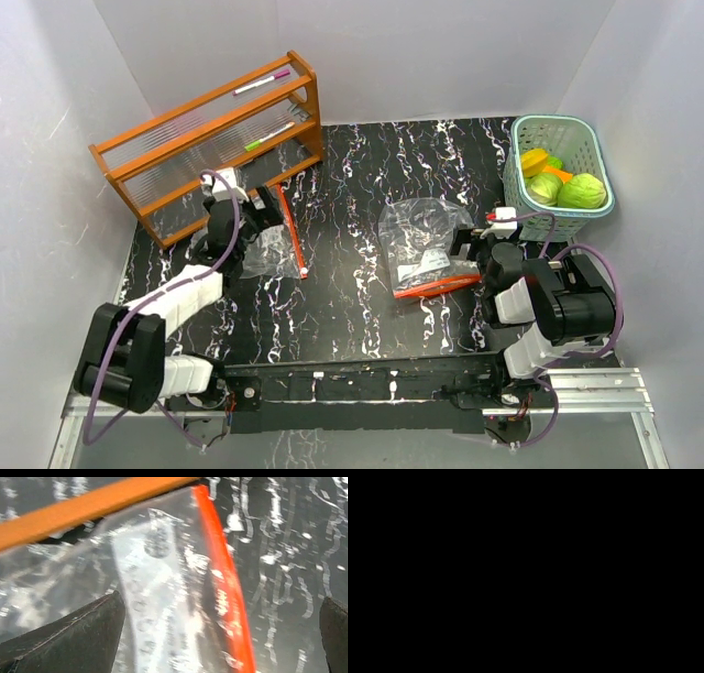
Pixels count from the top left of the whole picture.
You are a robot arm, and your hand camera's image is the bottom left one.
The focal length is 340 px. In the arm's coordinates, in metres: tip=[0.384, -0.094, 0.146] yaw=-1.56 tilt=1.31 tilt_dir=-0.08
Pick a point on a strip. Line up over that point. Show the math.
Strip: pixel (234, 630)
Going straight down, the gripper lands at: (166, 653)
Gap right in the image: about 0.045 m
Gap up in the image: about 0.016 m
Image right, in the arm's axes = (cos(yaw), sin(yaw)) = (cos(-1.56), sin(-1.56)) = (0.011, -1.000)
Image up, in the arm's axes = (-sin(yaw), cos(yaw)) = (1.000, 0.011)
Move = gap right * image right + gap up * image up = 0.045 * (0.011, -1.000) + 0.016 * (1.000, 0.011) = (0.016, -0.045) m
New position = tip + move = (0.384, -0.094) + (0.016, -0.045) = (0.400, -0.139) m
Distance to move = sqrt(0.016^2 + (-0.045)^2) = 0.048 m
Lined up before the move (within 0.02 m)? 0.048 >= 0.02, so no
